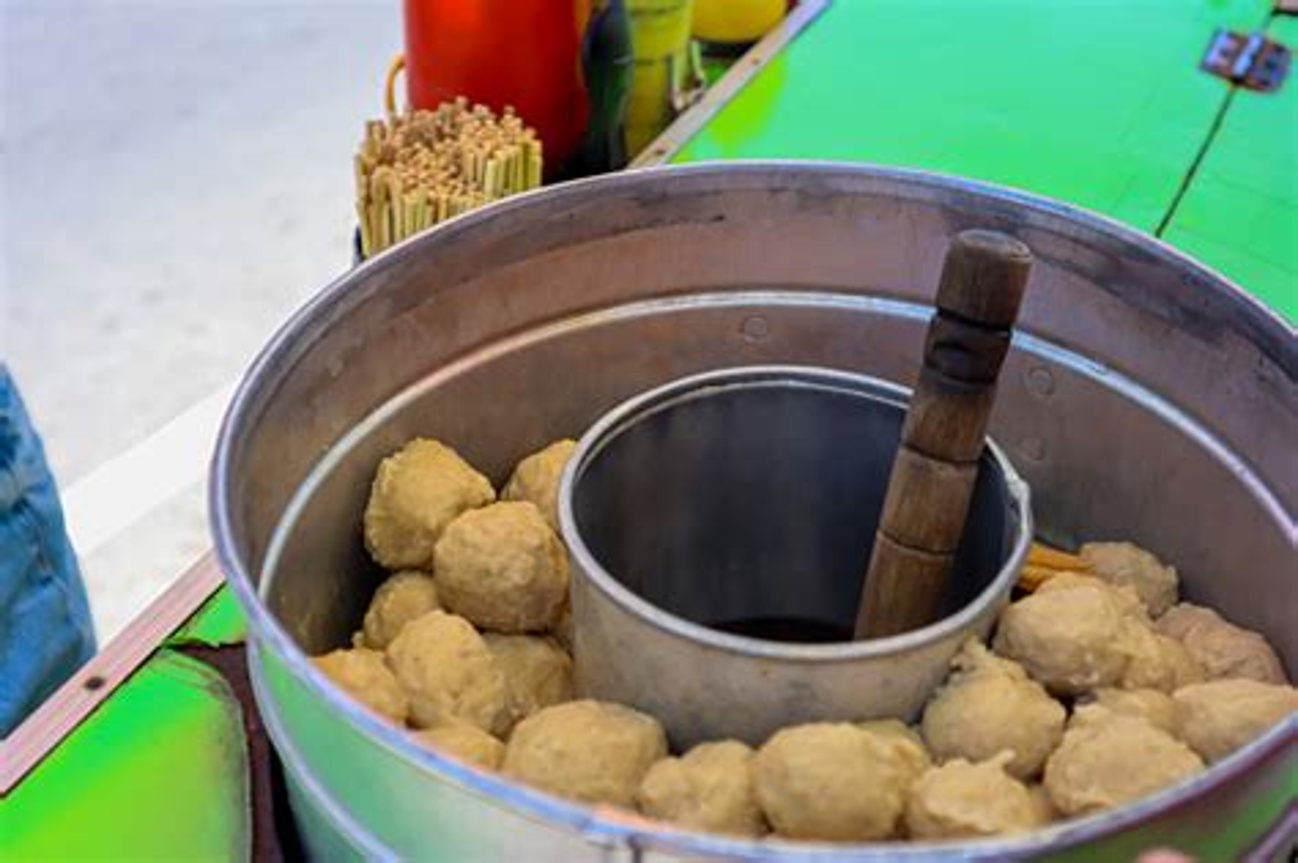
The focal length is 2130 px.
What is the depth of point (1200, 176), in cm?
94.7
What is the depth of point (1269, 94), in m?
1.038
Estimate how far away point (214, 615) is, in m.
0.662
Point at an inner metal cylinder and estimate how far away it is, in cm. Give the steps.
Position in the image: (762, 554)
Edges: (576, 554), (1020, 554)
Span in the image = 1020 − 576 = 444 px
True span ≈ 13.2 cm
Distance from the camera = focal length × true span / span in the image = 2130 × 13.2 / 444 = 63.3 cm
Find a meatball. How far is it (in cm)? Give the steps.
Position in the image: (587, 752)
Edges: (505, 752), (666, 749)
Span in the image = √((666 − 505)² + (752 − 749)²) = 161 px
True span ≈ 4.1 cm
Distance from the camera = focal length × true span / span in the image = 2130 × 4.1 / 161 = 54.2 cm
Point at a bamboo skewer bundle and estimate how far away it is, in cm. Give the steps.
Position in the image: (439, 168)
Edges: (357, 198), (535, 132)
Span in the image = √((535 − 357)² + (198 − 132)²) = 190 px
True span ≈ 6.9 cm
Distance from the camera = focal length × true span / span in the image = 2130 × 6.9 / 190 = 77.4 cm
